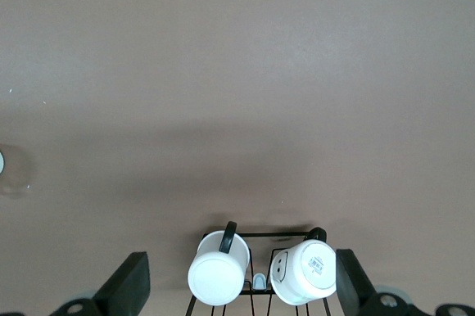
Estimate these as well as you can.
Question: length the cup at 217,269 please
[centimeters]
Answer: approximately 11.8 centimeters

